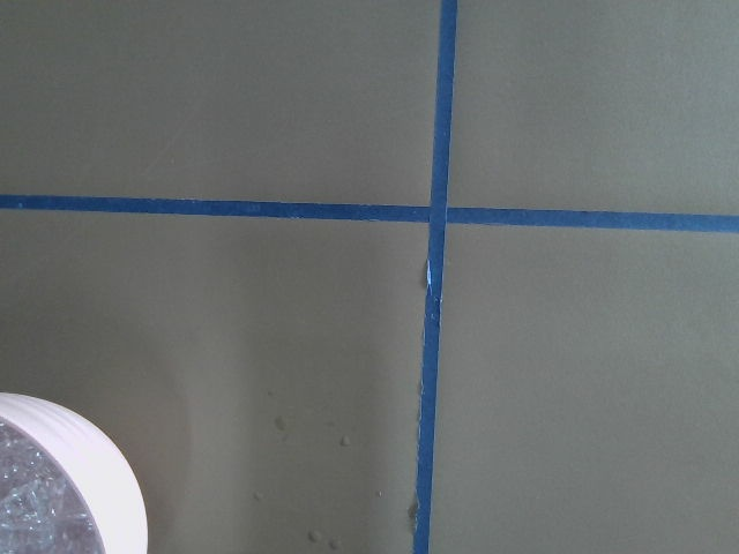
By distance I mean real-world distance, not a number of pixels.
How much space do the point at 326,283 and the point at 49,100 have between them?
231 mm

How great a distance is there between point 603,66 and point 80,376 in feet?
1.314

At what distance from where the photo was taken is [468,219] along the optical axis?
337mm

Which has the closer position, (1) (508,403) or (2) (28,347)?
(1) (508,403)

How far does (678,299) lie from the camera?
1.065 feet

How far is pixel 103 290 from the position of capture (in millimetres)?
369

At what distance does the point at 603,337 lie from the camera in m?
0.331

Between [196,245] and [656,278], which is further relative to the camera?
[196,245]

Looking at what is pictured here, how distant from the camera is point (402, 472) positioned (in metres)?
0.349

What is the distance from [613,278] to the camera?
0.328m

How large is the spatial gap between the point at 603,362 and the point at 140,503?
29.6cm

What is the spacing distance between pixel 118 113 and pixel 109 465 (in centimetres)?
22.7

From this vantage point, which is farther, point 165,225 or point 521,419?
point 165,225

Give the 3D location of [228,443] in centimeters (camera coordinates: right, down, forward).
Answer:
(-9.7, 11.4, 36.2)

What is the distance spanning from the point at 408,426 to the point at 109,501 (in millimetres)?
177

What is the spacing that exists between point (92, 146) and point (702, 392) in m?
0.426

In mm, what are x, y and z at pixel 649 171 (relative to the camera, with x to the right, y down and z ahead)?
(169, -63, 323)

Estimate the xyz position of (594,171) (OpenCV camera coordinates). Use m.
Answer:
(0.137, -0.064, 0.327)

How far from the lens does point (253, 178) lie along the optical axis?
352 millimetres

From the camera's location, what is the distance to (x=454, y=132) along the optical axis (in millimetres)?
336

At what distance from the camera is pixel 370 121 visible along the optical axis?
0.342 meters
